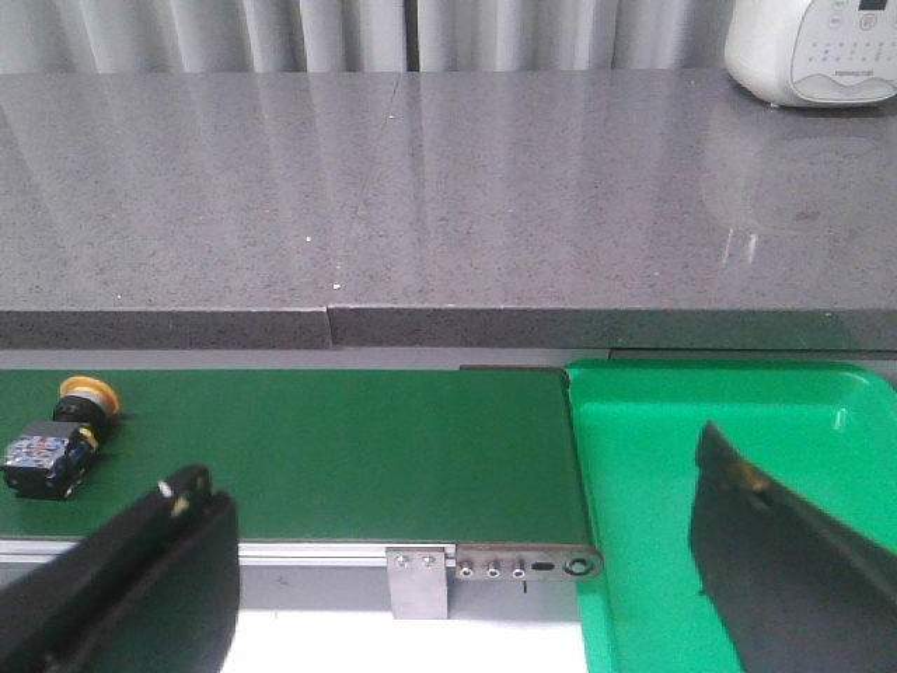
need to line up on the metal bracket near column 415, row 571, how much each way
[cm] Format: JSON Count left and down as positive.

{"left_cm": 2.1, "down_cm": 20.1}

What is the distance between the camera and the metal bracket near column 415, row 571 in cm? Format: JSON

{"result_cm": 39.3}

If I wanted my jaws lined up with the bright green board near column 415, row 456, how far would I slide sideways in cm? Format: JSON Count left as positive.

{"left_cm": 2.3}

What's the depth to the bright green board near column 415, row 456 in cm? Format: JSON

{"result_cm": 43.7}

